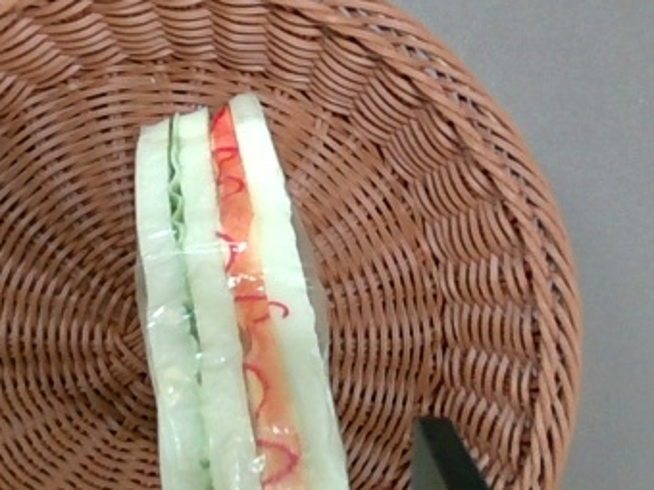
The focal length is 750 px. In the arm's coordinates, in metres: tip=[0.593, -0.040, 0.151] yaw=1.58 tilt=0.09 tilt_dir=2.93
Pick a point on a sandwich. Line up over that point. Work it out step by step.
Sandwich: at (231, 335)
Going straight down, the gripper lands at: (205, 366)
Gap right in the image ≈ 0.007 m
Gap up in the image ≈ 0.007 m
Image right, in the arm's axes = (cos(yaw), sin(yaw)) = (cos(1.58), sin(1.58)) = (-0.009, 1.000)
Image up, in the arm's axes = (-sin(yaw), cos(yaw)) = (-1.000, -0.009)
Move = gap right * image right + gap up * image up = 0.007 * (-0.009, 1.000) + 0.007 * (-1.000, -0.009) = (-0.007, 0.007) m
New position = tip + move = (0.593, -0.040) + (-0.007, 0.007) = (0.586, -0.033) m
Length of the move = sqrt((-0.007)^2 + 0.007^2) = 0.010 m
Already lined up (within 0.02 m)? 0.010 < 0.02, so yes
